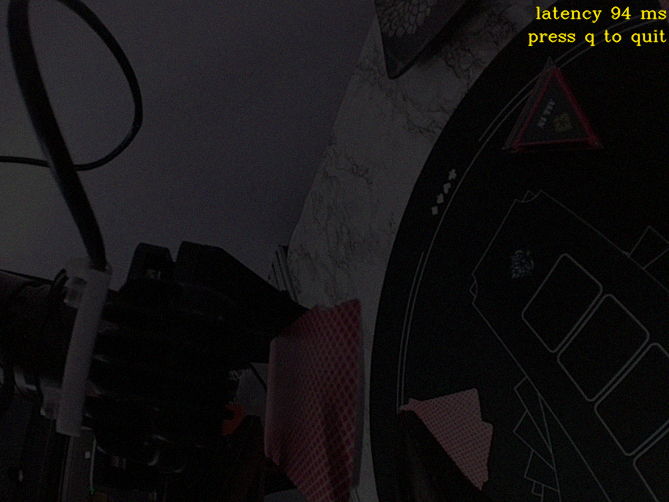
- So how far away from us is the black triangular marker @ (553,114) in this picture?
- 17.4 cm.
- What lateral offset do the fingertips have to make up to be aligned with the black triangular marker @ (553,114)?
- 13.4 cm right.
